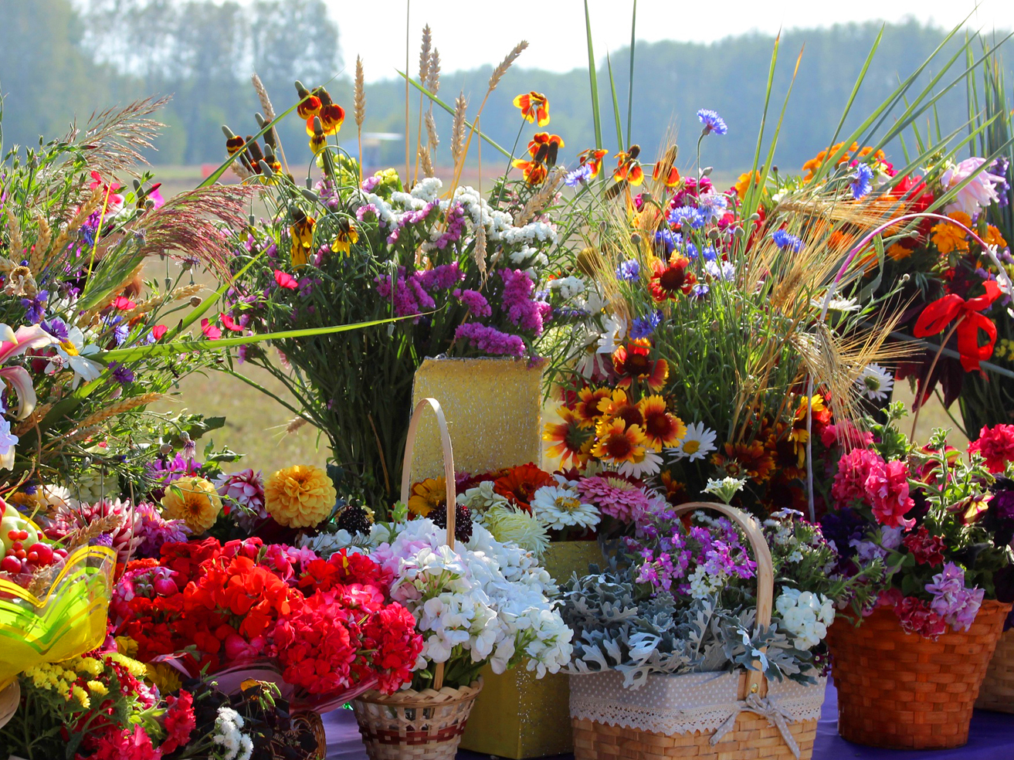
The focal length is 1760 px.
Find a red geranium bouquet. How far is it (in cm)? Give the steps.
Position in the image: (269, 618)
Opposite edges: (117, 591), (420, 642)
Size in pixels = √((420 - 117)² + (642 - 591)²) = 307 px
Actual size ≈ 25.8 cm
Distance from the camera = focal length × actual size / size in pixels = 1760 × 25.8 / 307 = 147.9 cm
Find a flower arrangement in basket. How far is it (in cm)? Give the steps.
Position in the image: (929, 575)
Opposite edges: (891, 745), (987, 430)
Size in pixels = √((987 - 891)² + (745 - 430)²) = 329 px
Actual size ≈ 33.3 cm
Distance from the camera = focal length × actual size / size in pixels = 1760 × 33.3 / 329 = 178.1 cm
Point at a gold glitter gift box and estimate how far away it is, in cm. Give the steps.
Position in the image: (493, 446)
Opposite edges: (479, 357), (531, 754)
Size in pixels = √((531 - 479)² + (754 - 357)²) = 400 px
Actual size ≈ 41.6 cm
Distance from the camera = focal length × actual size / size in pixels = 1760 × 41.6 / 400 = 183.0 cm
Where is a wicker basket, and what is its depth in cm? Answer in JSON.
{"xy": [695, 717], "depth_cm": 160.7}
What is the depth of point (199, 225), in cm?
160.1
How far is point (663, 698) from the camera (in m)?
1.60
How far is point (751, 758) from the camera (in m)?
1.66
